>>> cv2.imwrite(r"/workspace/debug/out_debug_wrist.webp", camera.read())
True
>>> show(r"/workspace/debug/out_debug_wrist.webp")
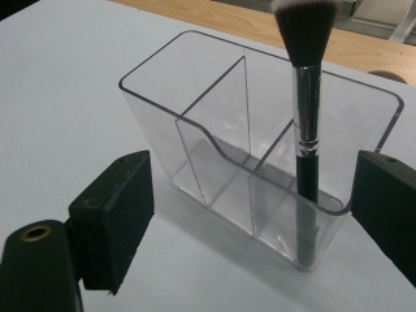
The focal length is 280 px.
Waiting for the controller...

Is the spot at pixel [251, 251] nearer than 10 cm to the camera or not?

No.

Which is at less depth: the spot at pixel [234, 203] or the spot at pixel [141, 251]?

spot at pixel [234, 203]

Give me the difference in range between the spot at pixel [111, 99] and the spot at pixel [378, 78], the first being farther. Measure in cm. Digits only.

4.1

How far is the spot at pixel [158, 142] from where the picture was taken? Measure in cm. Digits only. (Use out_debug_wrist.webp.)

17.3

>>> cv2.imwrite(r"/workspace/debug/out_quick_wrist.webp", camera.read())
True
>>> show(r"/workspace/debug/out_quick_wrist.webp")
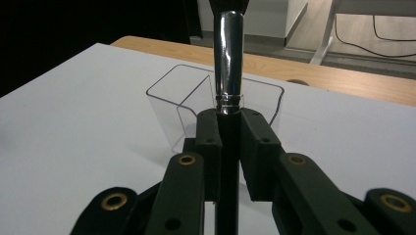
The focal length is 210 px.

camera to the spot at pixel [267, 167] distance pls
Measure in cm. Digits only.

7.5

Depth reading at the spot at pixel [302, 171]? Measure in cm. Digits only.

6.5

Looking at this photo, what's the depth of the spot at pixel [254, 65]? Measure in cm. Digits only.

44.3

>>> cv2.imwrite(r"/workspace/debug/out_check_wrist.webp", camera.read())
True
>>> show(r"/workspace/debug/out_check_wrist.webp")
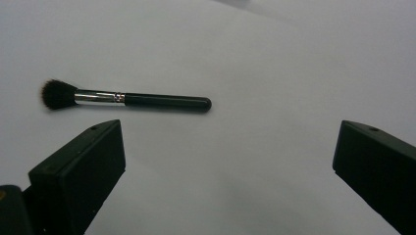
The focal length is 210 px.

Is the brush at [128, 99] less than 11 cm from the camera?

No.

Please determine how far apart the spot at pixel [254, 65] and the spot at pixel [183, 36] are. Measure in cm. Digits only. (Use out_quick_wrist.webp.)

110.5

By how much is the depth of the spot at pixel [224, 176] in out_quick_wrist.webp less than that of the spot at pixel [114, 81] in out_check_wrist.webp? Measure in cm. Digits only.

11.1

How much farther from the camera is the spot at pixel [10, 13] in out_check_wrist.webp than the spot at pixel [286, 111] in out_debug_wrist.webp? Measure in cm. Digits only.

9.0

